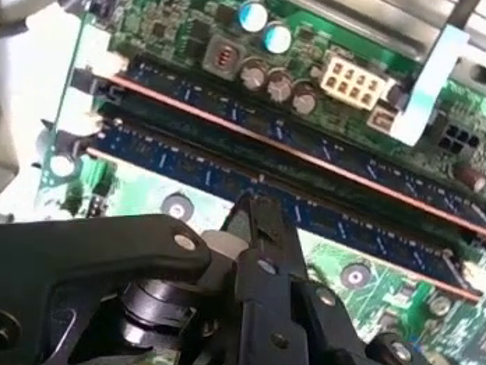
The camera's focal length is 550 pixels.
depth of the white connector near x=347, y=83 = 17.6 centimetres
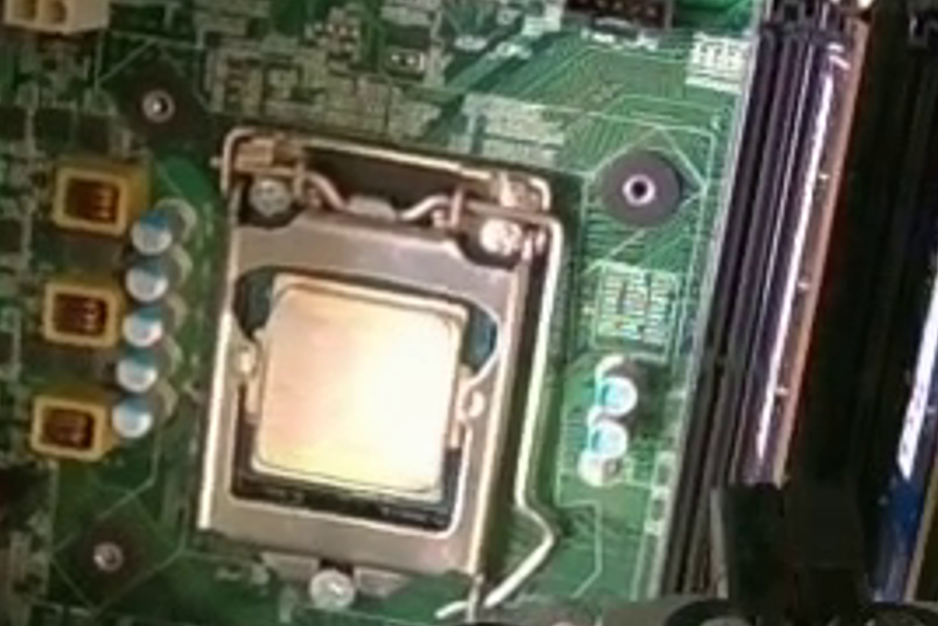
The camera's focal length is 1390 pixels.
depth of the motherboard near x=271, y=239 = 21.0 centimetres
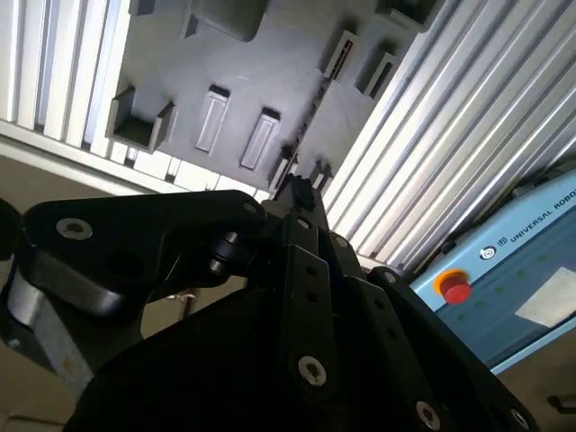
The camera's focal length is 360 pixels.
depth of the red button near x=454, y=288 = 36.2 centimetres
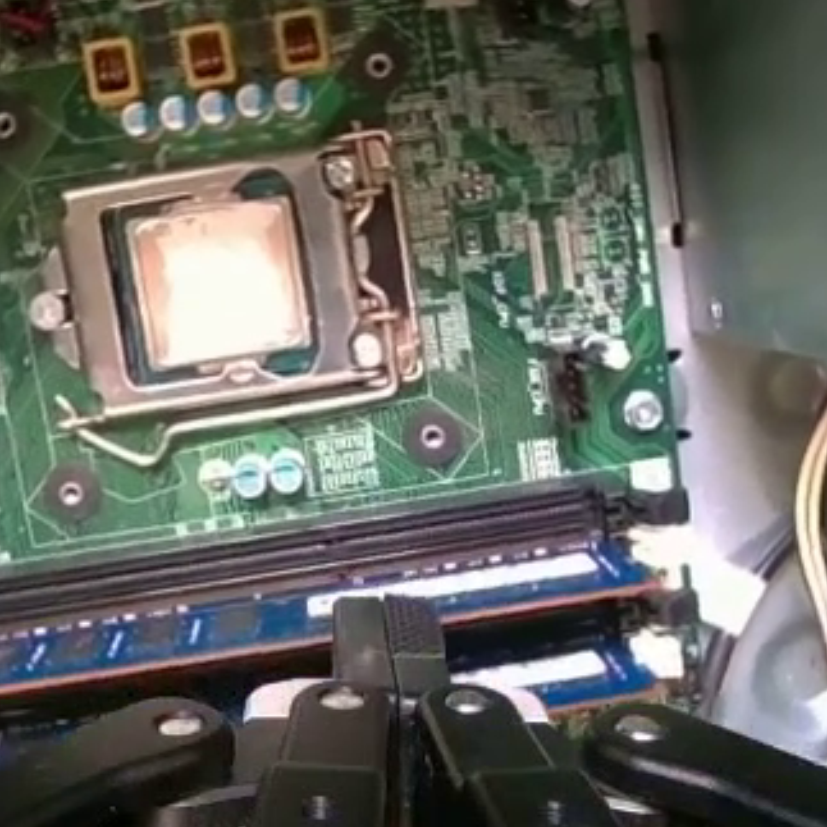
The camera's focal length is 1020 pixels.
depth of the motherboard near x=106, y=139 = 19.9 centimetres
